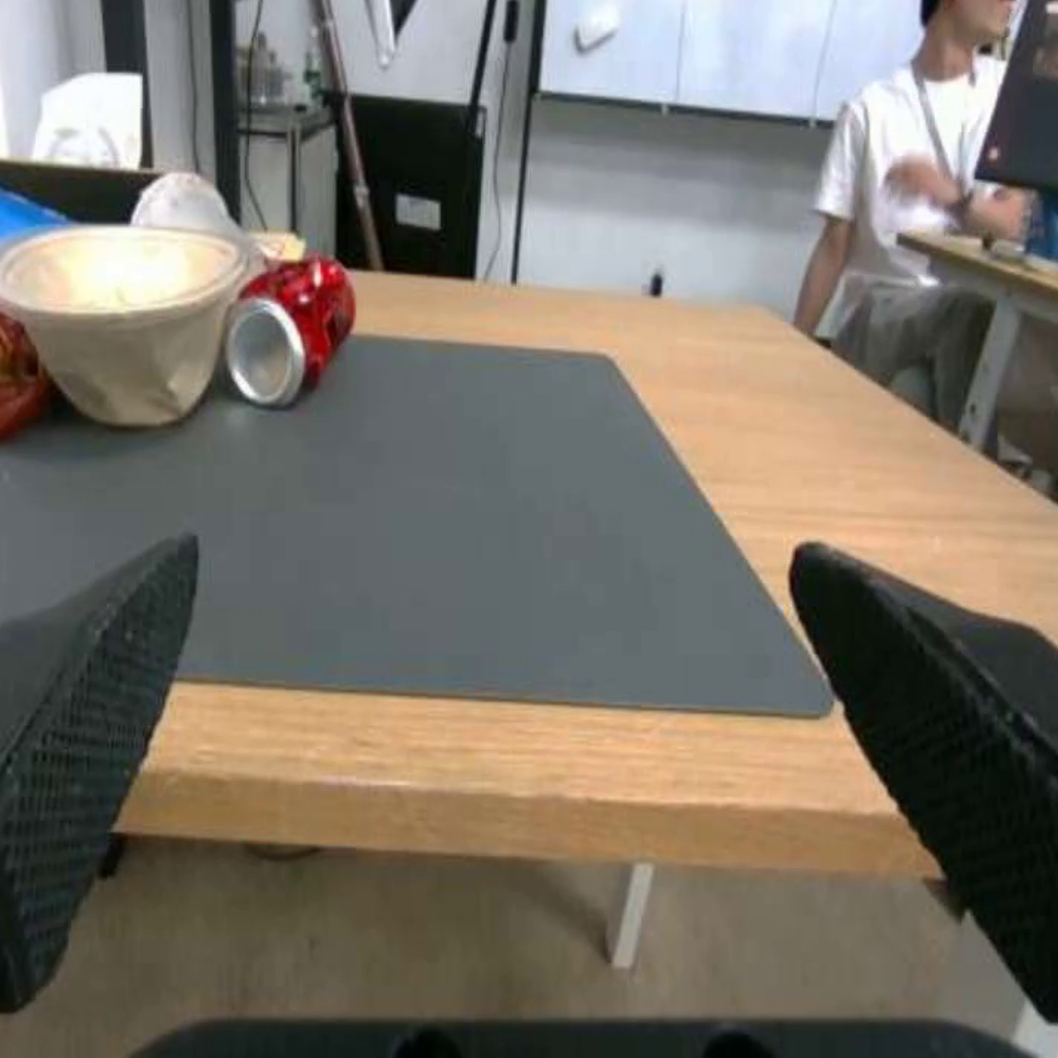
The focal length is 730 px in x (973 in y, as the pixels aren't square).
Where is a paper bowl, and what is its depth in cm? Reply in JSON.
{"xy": [117, 321], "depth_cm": 35.7}
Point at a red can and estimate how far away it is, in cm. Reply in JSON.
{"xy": [291, 318], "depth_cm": 45.4}
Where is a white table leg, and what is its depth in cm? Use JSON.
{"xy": [628, 922], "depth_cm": 103.5}
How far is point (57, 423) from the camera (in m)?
0.43
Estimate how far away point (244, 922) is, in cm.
108.9
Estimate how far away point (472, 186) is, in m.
2.70
